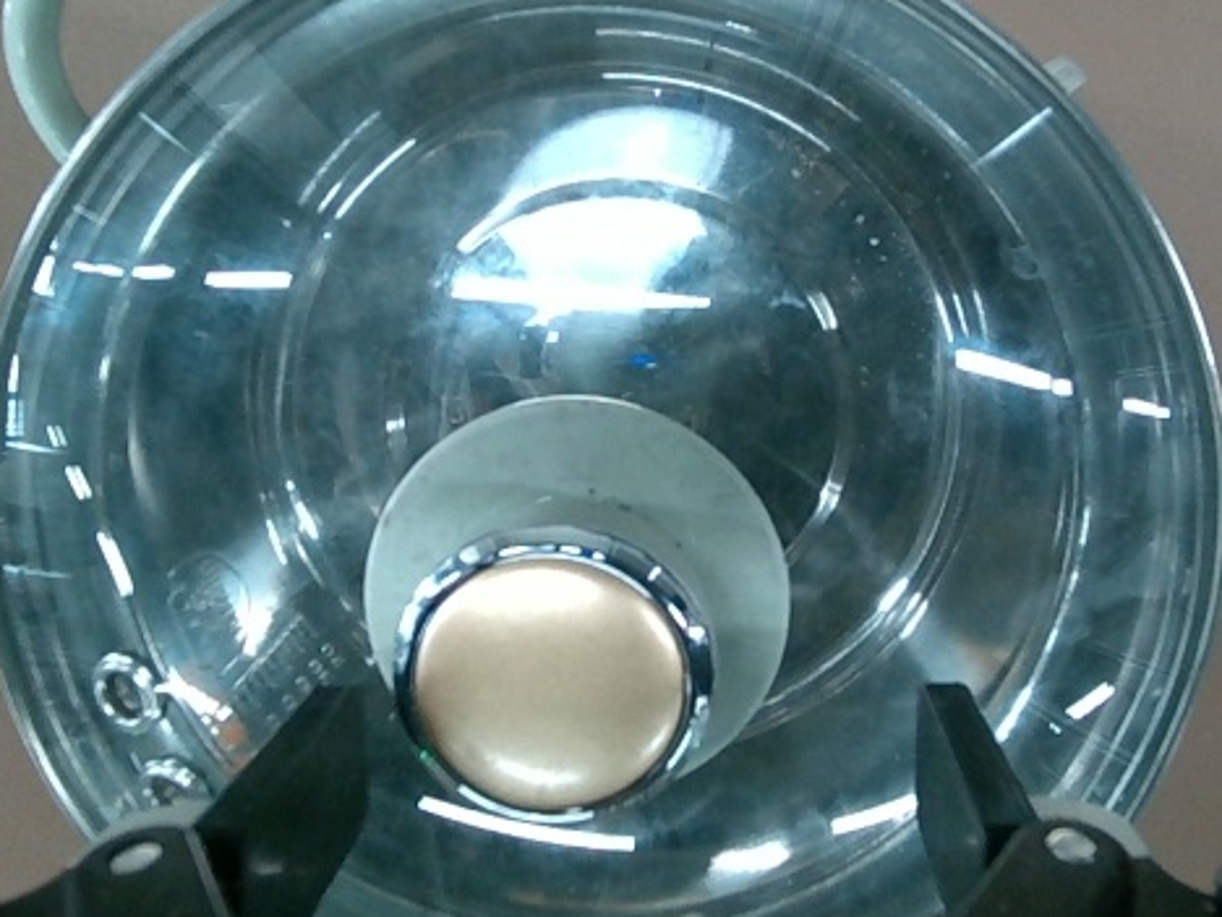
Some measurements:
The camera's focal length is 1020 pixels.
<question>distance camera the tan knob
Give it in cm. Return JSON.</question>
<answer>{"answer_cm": 14.1}</answer>
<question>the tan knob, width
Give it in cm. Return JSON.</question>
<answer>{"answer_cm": 3.9}</answer>
